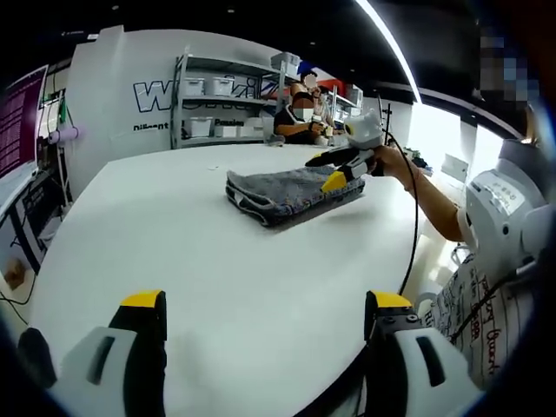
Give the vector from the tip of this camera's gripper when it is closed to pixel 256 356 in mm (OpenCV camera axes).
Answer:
(-10, 63, -17)

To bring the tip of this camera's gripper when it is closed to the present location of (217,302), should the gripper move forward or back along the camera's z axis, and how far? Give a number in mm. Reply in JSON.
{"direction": "forward", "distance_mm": 28}

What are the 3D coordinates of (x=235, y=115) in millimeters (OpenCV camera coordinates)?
(-616, -1558, 2726)

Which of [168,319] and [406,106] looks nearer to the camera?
[168,319]

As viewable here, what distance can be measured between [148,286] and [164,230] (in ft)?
0.370

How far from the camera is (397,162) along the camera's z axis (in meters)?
0.304

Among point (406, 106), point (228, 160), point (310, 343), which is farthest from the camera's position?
point (406, 106)

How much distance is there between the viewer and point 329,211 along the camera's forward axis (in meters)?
0.360

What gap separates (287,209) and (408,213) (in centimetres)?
36.3

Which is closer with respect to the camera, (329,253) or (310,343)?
(310,343)

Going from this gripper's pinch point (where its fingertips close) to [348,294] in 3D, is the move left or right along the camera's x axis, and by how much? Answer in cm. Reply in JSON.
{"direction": "right", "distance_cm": 8.5}

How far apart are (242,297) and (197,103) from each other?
2881mm

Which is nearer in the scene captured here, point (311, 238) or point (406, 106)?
point (311, 238)

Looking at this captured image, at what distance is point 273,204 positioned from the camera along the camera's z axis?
11.37 inches

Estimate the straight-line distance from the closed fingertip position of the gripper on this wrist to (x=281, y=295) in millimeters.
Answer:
59

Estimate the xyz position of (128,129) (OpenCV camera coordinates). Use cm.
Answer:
(-194.2, -108.1, 169.8)

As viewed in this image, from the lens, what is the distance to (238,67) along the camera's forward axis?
2.036m

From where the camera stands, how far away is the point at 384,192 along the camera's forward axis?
53.8 centimetres

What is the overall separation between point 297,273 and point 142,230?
24.0 centimetres

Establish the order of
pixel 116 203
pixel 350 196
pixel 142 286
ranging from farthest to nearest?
pixel 350 196 > pixel 116 203 > pixel 142 286

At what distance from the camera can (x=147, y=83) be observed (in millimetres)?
1599

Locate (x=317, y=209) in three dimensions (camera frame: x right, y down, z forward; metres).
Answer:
(0.089, 0.000, 0.361)

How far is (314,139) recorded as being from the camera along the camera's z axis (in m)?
1.643

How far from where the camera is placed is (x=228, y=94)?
1895mm

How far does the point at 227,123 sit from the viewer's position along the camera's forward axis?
2691 mm

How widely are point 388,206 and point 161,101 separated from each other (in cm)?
279.7

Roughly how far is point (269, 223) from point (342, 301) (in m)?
0.166
